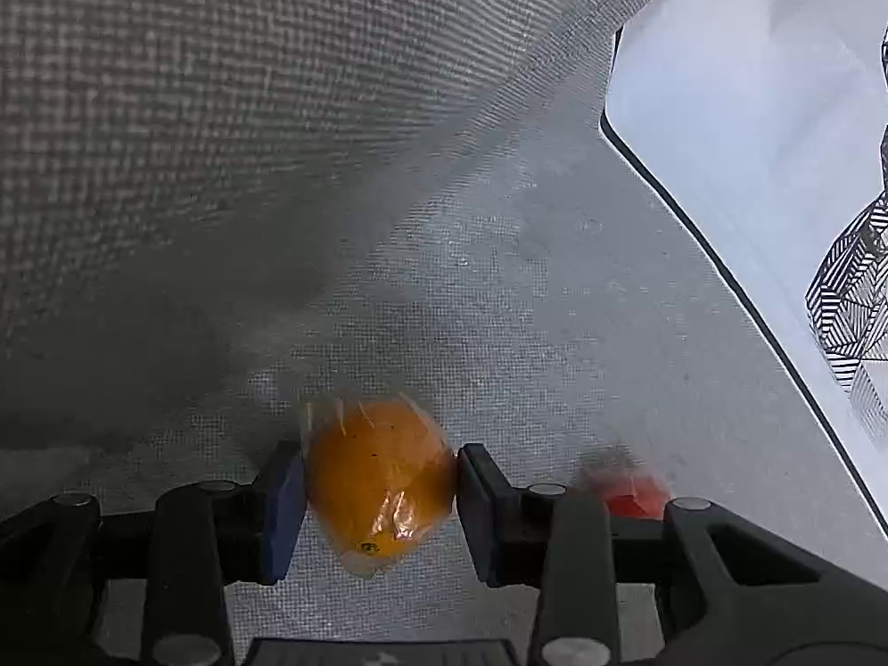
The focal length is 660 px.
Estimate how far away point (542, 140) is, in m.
0.22
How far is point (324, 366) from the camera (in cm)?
18.5
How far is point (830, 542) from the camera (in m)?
0.25
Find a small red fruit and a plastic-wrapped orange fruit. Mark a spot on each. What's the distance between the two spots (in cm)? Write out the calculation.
Small red fruit: pixel (624, 485), depth ≈ 19.3 cm
Plastic-wrapped orange fruit: pixel (381, 491), depth ≈ 13.7 cm
Offset across the image ≈ 7.8 cm
Depth offset = 19.3 - 13.7 = 5.6 cm
Straight-line distance = √(offset across the image² + depth offset²) = √(7.8² + 5.6²) = 9.6 cm
